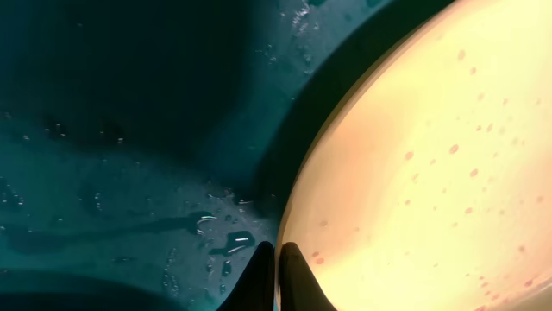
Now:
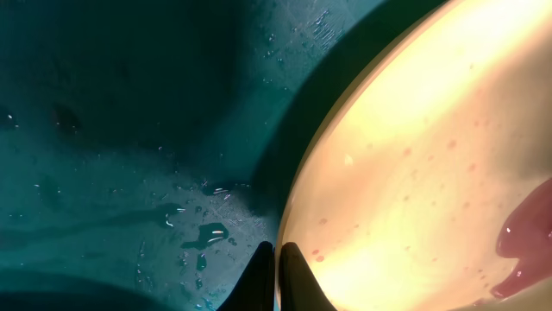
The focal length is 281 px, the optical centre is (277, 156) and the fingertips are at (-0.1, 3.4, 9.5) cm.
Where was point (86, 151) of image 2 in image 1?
[127, 160]
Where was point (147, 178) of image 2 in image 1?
[182, 187]
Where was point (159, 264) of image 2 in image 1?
[186, 270]
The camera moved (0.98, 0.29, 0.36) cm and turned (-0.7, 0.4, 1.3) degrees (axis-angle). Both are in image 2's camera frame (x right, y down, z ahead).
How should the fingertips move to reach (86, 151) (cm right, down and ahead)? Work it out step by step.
In image 1: (127, 160)
Lens distortion: small
Corrected for the turn = (127, 160) rotated by (0.7, -0.4, -1.3) degrees = (125, 160)
Shift in x = 125 - 86 = 39 px
Pixels from centre = 125 - 277 = -152 px
Depth = (focal length * move right - pixels from centre * move ahead) / shift = (281 * 0.98 - (-152) * 0.36) / 39 = (275.38 - (-54.72)) / 39 = 330.1 / 39 = 8.5 cm
Right of the camera = (x - centre x) * depth / focal length = (86 - 277) * 8.5 / 281 = -5.8 cm
Down from the camera = (y - centre y) * depth / focal length = (151 - 156) * 8.5 / 281 = -0.2 cm
From the fingertips = (right, down, depth) - fingertips = (-5.8, -0.2, 8.5) - (-0.1, 3.4, 9.5) = (-5.7, -3.6, -1.0) cm
Would closing now pinch that exact spot? no
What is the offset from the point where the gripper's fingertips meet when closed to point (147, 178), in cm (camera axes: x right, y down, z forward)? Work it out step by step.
In image 1: (182, 187)
Lens distortion: small
Corrected for the turn = (182, 187) rotated by (0.7, -0.4, -1.3) degrees = (181, 186)
Shift in x = 181 - 147 = 34 px
Pixels from centre = 181 - 277 = -96 px
Depth = (focal length * move right - pixels from centre * move ahead) / shift = (281 * 0.98 - (-96) * 0.36) / 34 = (275.38 - (-34.56)) / 34 = 309.94 / 34 = 9.1 cm
Right of the camera = (x - centre x) * depth / focal length = (147 - 277) * 9.1 / 281 = -4.2 cm
Down from the camera = (y - centre y) * depth / focal length = (178 - 156) * 9.1 / 281 = 0.7 cm
From the fingertips = (right, down, depth) - fingertips = (-4.2, 0.7, 9.1) - (-0.1, 3.4, 9.5) = (-4.1, -2.7, -0.4) cm
Would closing now pinch that exact spot? no
